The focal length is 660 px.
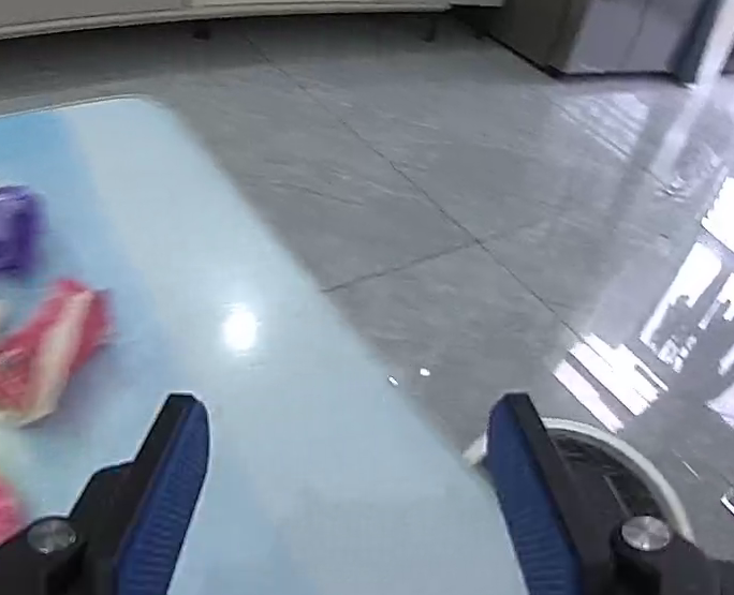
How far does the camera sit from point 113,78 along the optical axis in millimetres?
1437

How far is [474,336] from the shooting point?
109.8 centimetres

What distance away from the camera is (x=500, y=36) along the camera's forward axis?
2.24 m

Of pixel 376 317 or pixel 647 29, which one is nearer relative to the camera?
pixel 376 317

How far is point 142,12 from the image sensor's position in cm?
142.7

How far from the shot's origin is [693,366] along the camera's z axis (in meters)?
1.18

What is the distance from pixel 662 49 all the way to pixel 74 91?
2241 millimetres

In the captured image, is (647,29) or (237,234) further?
(647,29)

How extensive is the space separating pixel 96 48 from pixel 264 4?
0.47 m

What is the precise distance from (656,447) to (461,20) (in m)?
1.85

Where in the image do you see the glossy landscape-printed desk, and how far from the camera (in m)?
(319, 588), 0.257 m

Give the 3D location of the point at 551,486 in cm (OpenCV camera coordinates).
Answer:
(2.9, 3.0, 9.7)

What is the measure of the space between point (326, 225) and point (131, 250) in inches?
33.75

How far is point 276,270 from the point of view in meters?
0.39

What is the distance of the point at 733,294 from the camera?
1.42m

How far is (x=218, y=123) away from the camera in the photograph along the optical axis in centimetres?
139.5

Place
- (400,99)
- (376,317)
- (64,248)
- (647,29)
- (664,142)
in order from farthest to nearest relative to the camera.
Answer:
(647,29) → (664,142) → (400,99) → (376,317) → (64,248)

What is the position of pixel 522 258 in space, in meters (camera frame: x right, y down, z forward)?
(0.311, -0.075, 1.299)
